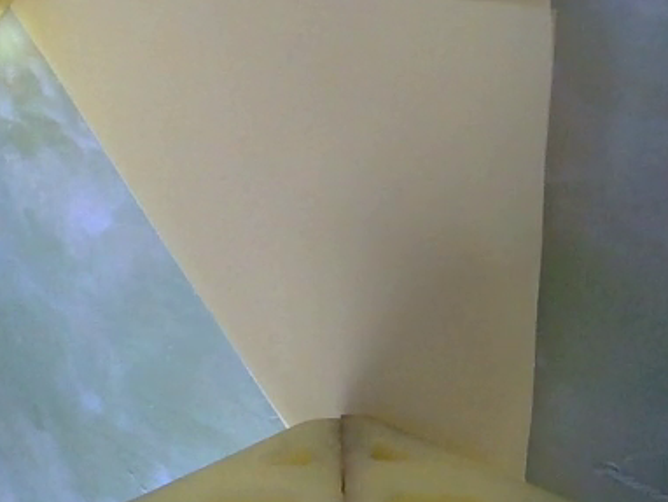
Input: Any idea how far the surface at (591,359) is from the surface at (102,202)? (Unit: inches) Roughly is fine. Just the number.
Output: 3
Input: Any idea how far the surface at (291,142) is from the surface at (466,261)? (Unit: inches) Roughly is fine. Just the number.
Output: 1
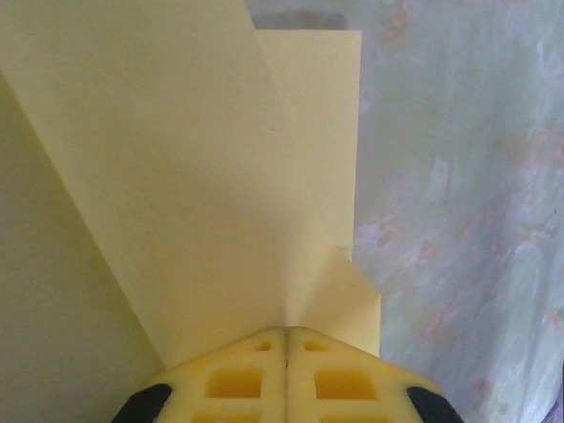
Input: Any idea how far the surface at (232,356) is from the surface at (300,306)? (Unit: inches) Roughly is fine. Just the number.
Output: 1
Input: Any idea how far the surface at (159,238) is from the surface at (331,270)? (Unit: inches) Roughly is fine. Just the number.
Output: 2
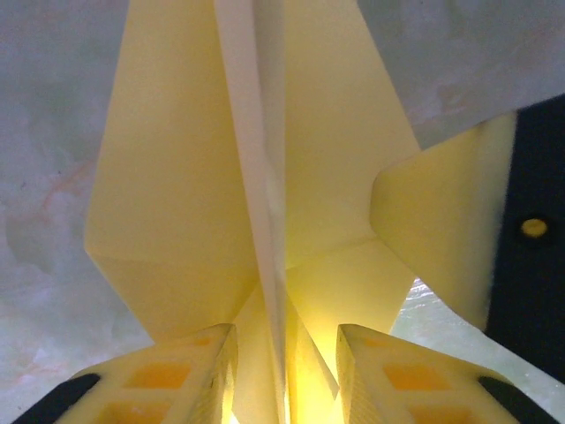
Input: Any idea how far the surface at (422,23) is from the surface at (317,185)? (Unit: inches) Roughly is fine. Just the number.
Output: 2
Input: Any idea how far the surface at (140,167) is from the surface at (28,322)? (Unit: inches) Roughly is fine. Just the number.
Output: 3
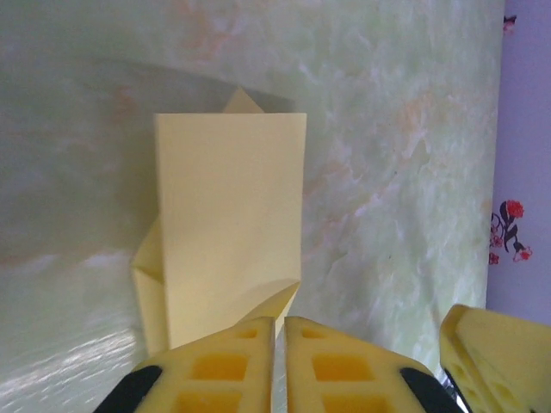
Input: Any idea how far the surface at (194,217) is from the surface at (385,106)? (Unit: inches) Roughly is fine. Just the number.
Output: 7
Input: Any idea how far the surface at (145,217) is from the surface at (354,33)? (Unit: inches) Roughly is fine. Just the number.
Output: 7
